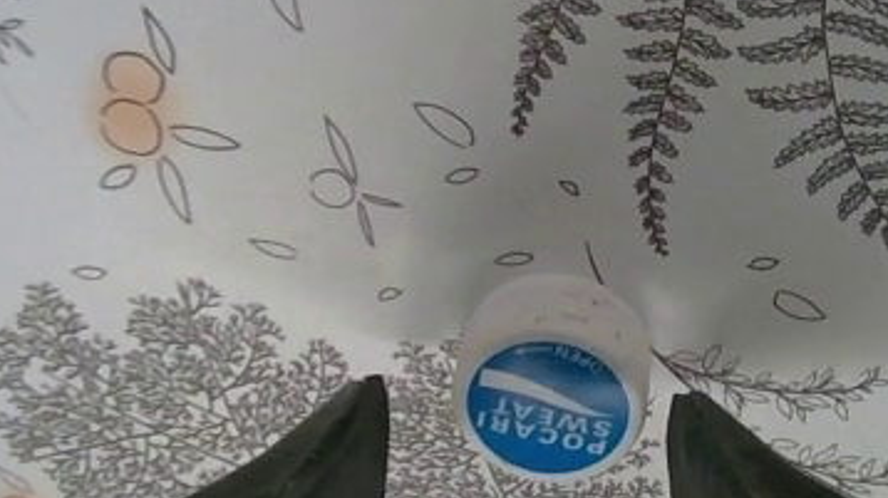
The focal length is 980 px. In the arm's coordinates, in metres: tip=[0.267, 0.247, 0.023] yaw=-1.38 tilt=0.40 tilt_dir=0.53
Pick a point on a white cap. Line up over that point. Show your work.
White cap: at (556, 372)
Spot straight below the gripper: (526, 406)
Gap right in the picture ≈ 0.005 m
Gap up in the picture ≈ 0.012 m
Picture right, in the arm's axes = (cos(yaw), sin(yaw)) = (cos(-1.38), sin(-1.38)) = (0.190, -0.982)
Picture up, in the arm's axes = (-sin(yaw), cos(yaw)) = (0.982, 0.190)
Move = gap right × picture right + gap up × picture up = 0.005 × (0.190, -0.982) + 0.012 × (0.982, 0.190) = (0.013, -0.003) m
Goal = tip + move = (0.267, 0.247) + (0.013, -0.003) = (0.280, 0.244) m
Length of the move = √(0.013² + (-0.003)²) = 0.013 m
Lined up before the move (within 0.02 m)? 0.013 < 0.02, so yes
